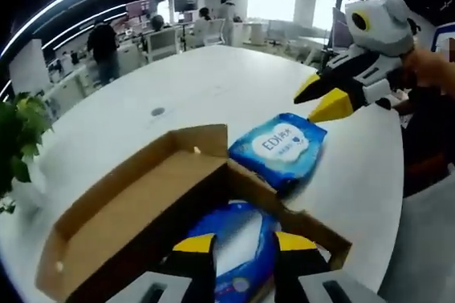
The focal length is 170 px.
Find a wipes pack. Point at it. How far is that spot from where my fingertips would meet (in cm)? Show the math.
Where the fingertips would meet: pixel (241, 225), depth: about 12.4 cm
Wipes pack: pixel (279, 149), depth: about 26.0 cm
Ahead = object depth - fingertip depth = 26.0 - 12.4 = 13.6 cm
Right of the fingertips: about 5.6 cm
Down from the fingertips: about -6.7 cm
Straight-line distance = sqrt(ahead^2 + right^2 + down^2) = sqrt(13.6^2 + 5.6^2 + (-6.7)^2) = 16.2 cm
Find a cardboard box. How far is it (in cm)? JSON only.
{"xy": [116, 232], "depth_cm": 12.6}
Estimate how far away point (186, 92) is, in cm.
45.9
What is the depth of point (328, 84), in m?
0.175
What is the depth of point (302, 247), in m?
0.086
